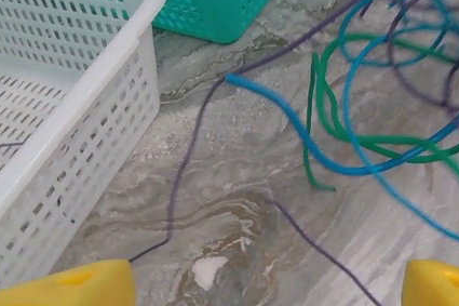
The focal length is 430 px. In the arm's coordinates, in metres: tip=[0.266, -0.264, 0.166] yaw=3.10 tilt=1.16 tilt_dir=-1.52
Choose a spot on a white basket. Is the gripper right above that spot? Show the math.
White basket: at (16, 60)
Where the gripper would land: below the picture
Error right in the picture ≈ -0.265 m
Error up in the picture ≈ 0.269 m
Picture right, in the arm's axes = (cos(yaw), sin(yaw)) = (cos(3.10), sin(3.10)) = (-0.999, 0.042)
Picture up, in the arm's axes = (-sin(yaw), cos(yaw)) = (-0.042, -0.999)
Move = error right * picture right + error up * picture up = -0.265 * (-0.999, 0.042) + 0.269 * (-0.042, -0.999) = (0.253, -0.280) m
New position = tip + move = (0.266, -0.264) + (0.253, -0.280) = (0.519, -0.544) m
Length of the move = sqrt(0.253^2 + (-0.280)^2) = 0.377 m
Lined up (within 0.02 m)? 0.377 >= 0.02, so no
